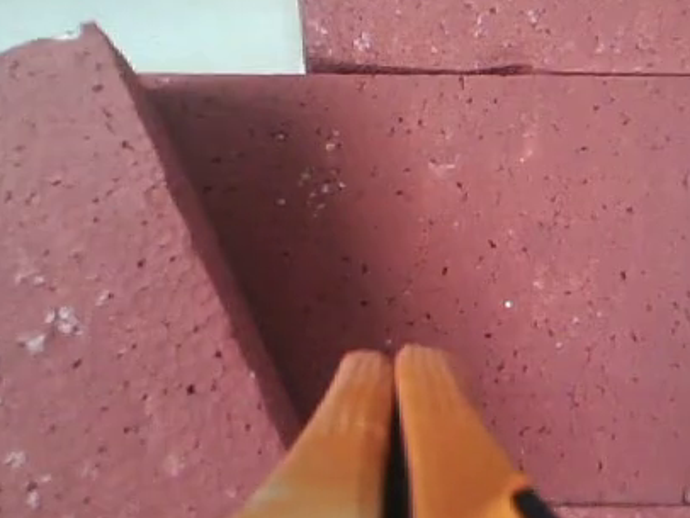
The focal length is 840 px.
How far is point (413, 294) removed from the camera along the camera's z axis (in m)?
0.23

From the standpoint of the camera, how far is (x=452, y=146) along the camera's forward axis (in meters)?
0.24

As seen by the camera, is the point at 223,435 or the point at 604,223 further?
the point at 604,223

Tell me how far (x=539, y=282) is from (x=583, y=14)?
0.08 metres

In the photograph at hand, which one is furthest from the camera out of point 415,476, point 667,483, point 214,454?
point 667,483

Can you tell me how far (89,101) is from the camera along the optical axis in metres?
0.19

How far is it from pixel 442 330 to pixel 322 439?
14.6 cm

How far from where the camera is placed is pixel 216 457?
0.601 feet

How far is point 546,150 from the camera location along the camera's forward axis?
237 mm

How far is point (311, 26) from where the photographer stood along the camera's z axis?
24.3cm

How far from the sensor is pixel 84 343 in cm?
18.7

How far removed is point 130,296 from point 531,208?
0.371 ft

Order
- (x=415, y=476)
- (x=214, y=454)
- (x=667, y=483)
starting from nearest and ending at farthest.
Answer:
1. (x=415, y=476)
2. (x=214, y=454)
3. (x=667, y=483)

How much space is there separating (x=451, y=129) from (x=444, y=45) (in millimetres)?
26

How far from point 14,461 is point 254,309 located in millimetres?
72

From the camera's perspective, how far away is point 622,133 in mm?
237

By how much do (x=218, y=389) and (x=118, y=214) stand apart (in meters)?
0.04

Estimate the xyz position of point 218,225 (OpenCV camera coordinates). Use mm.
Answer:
(-35, -10, 236)

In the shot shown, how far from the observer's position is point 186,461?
184 millimetres

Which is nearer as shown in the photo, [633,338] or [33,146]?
[33,146]

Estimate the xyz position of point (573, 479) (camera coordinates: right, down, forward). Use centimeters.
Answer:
(6.2, 6.0, 23.1)

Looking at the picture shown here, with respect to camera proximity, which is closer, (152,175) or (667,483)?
(152,175)

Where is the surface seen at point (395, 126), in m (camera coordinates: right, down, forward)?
(0.014, -0.038, 0.239)
